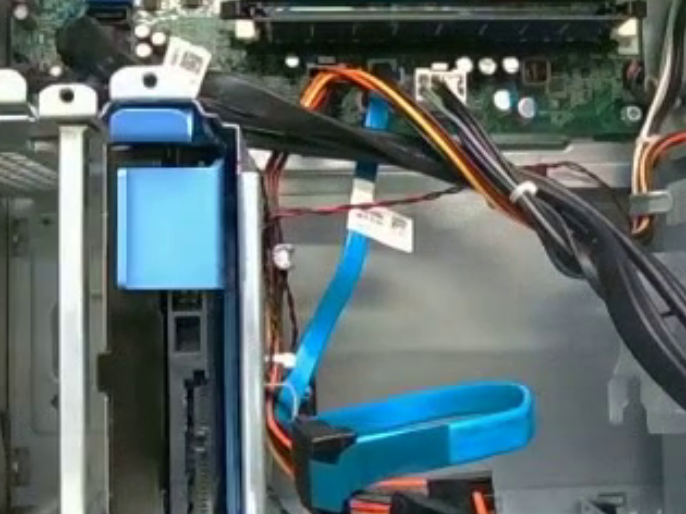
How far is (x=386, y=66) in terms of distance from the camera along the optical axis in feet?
1.037

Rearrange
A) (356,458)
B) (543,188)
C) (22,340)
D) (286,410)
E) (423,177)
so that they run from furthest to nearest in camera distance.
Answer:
(22,340) > (423,177) > (543,188) > (286,410) > (356,458)

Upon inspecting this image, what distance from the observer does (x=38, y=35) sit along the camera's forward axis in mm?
324

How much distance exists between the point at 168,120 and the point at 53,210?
6.82 inches

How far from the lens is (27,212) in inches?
13.24

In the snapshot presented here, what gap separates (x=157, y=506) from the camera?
7.37 inches

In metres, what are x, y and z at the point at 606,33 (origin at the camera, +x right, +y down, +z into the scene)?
(0.098, -0.083, 0.319)

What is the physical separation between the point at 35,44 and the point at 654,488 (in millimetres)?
297

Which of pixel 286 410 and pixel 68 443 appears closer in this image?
pixel 68 443

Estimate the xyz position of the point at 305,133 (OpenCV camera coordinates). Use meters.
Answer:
(-0.011, -0.038, 0.266)

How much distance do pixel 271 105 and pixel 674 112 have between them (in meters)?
0.174

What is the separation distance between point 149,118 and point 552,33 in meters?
0.188

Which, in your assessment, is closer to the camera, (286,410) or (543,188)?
(286,410)

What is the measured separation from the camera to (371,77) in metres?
0.290

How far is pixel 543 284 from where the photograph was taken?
0.350 metres

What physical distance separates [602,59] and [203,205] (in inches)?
8.29

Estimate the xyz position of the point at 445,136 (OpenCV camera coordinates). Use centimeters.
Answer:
(3.3, -3.9, 27.6)

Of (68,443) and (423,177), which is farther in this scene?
(423,177)

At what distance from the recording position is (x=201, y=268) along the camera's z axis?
0.185m

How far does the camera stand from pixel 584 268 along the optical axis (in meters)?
0.266

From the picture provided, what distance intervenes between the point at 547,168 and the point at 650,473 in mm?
129

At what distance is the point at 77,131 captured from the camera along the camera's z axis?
0.613 ft

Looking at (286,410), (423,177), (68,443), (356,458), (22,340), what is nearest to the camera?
(68,443)
